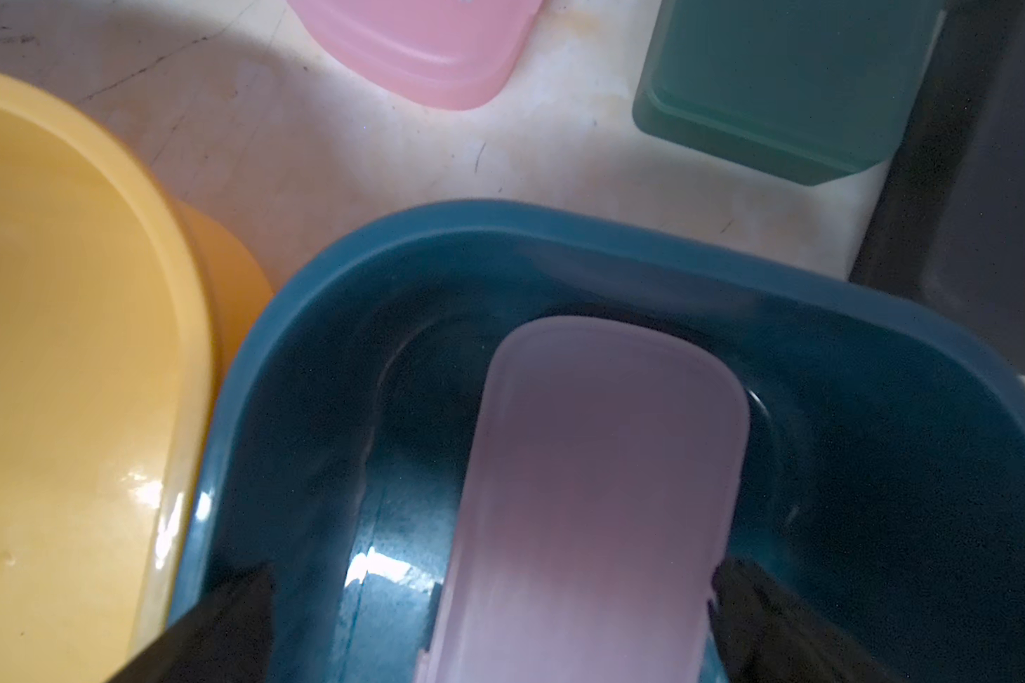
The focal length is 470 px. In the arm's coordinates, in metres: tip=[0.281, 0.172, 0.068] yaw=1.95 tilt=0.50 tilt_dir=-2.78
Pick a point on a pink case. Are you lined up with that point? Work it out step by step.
Pink case: at (561, 661)
Where the gripper would land: (502, 530)
Offset right in the image: about 0.017 m
Offset up in the image: about -0.035 m
Image right, in the arm's axes = (cos(yaw), sin(yaw)) = (cos(1.95), sin(1.95)) = (-0.370, 0.929)
Image up, in the arm's axes = (-sin(yaw), cos(yaw)) = (-0.929, -0.370)
Move = offset right * image right + offset up * image up = 0.017 * (-0.370, 0.929) + (-0.035) * (-0.929, -0.370) = (0.026, 0.029) m
Target = tip + move = (0.281, 0.172) + (0.026, 0.029) = (0.307, 0.201) m
Length of the move = sqrt(0.026^2 + 0.029^2) = 0.039 m
Lined up (within 0.02 m)? 0.039 >= 0.02, so no
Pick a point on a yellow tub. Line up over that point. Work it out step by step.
Yellow tub: at (27, 321)
Where the gripper would land: (502, 530)
Offset right in the image: about -0.151 m
Offset up in the image: about 0.057 m
Image right, in the arm's axes = (cos(yaw), sin(yaw)) = (cos(1.95), sin(1.95)) = (-0.370, 0.929)
Image up, in the arm's axes = (-sin(yaw), cos(yaw)) = (-0.929, -0.370)
Move = offset right * image right + offset up * image up = -0.151 * (-0.370, 0.929) + 0.057 * (-0.929, -0.370) = (0.003, -0.161) m
Target = tip + move = (0.281, 0.172) + (0.003, -0.161) = (0.284, 0.011) m
Length of the move = sqrt(0.003^2 + (-0.161)^2) = 0.161 m
Lined up before moving (within 0.02 m)? 0.161 >= 0.02, so no
